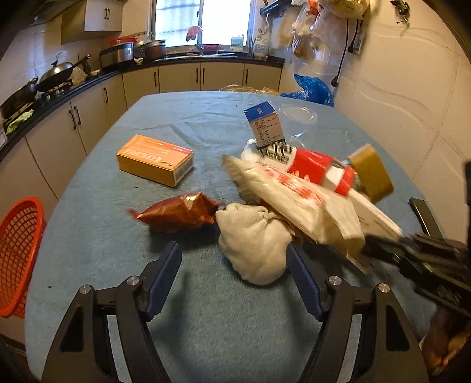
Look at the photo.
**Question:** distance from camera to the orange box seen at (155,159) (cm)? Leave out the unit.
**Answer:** 19.1

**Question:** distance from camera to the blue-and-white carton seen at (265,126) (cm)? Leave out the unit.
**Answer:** 19.3

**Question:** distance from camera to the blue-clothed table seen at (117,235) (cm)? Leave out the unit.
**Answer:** 14.5

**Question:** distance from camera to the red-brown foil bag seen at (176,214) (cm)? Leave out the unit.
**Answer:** 12.5

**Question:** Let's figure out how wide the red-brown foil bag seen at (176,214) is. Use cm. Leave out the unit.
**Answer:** 2.7

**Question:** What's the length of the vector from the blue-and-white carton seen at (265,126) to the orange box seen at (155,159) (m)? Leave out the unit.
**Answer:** 0.130

